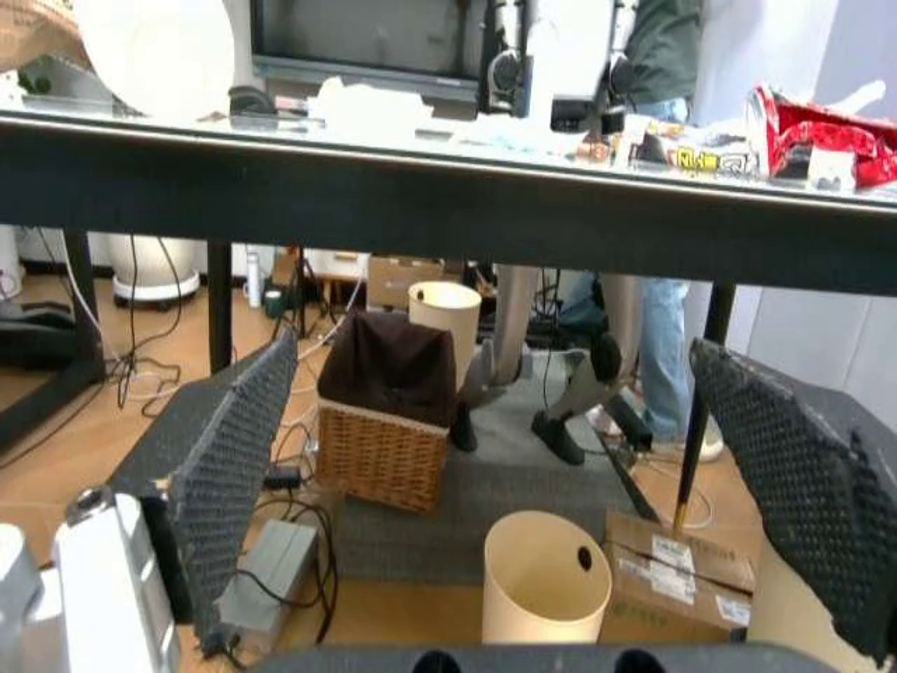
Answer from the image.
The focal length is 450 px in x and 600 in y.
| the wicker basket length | 295 mm |
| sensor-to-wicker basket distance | 1072 mm |
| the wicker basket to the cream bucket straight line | 424 mm |
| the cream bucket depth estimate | 919 mm |
